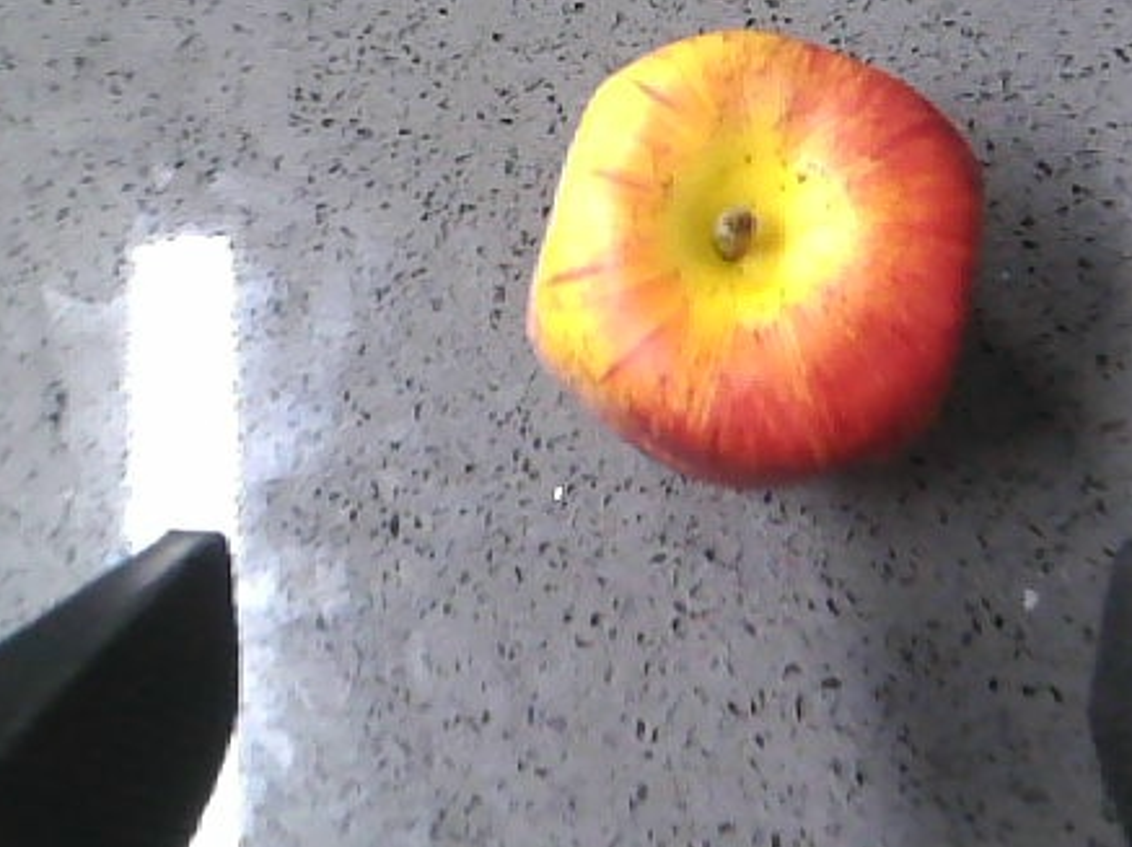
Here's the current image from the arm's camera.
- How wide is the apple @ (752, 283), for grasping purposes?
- Approximately 59mm
